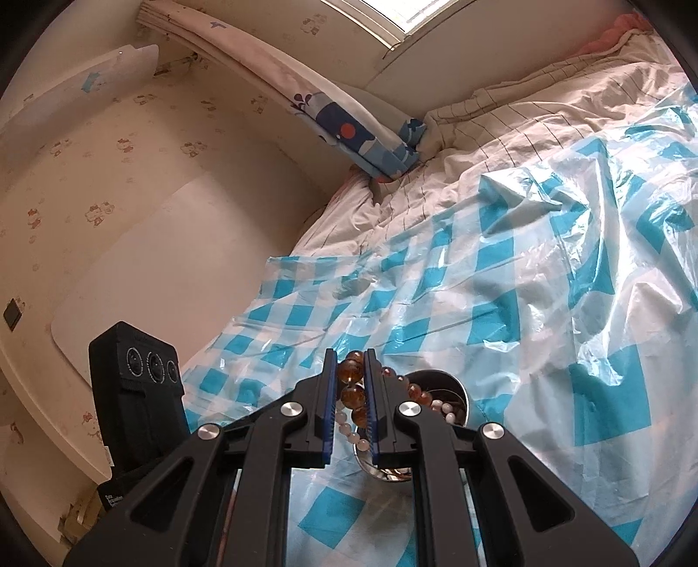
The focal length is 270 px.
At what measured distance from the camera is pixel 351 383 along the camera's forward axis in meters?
0.121

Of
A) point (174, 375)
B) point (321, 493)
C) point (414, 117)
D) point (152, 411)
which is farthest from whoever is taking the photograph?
point (414, 117)

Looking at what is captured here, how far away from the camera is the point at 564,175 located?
265mm

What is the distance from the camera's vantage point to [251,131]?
45.20 inches

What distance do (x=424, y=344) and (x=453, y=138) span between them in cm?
80.0

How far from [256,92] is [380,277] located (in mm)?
1227

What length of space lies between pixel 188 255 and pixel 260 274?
295mm

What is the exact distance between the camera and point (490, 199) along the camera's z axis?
38.8cm

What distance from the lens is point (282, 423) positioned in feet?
0.231

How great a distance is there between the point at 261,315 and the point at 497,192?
0.574 m

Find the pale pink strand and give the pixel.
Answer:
(349, 431)

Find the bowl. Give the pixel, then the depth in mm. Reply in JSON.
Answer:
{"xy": [455, 386], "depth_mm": 180}

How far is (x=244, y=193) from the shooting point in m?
1.050

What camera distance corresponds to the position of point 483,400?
191mm

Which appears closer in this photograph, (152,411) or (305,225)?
(152,411)

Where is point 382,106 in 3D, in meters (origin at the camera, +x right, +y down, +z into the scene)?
(0.120, -0.700, 0.825)

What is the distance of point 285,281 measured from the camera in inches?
28.19

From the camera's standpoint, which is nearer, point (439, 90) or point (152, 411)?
point (152, 411)

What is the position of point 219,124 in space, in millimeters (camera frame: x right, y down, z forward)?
(-667, -852, 1046)
